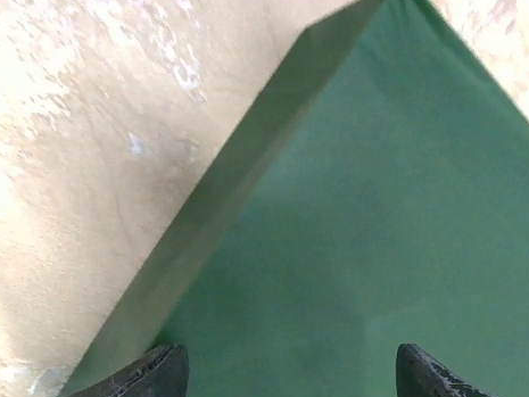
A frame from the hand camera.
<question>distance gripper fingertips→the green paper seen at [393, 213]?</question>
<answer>roughly 6.6 cm</answer>
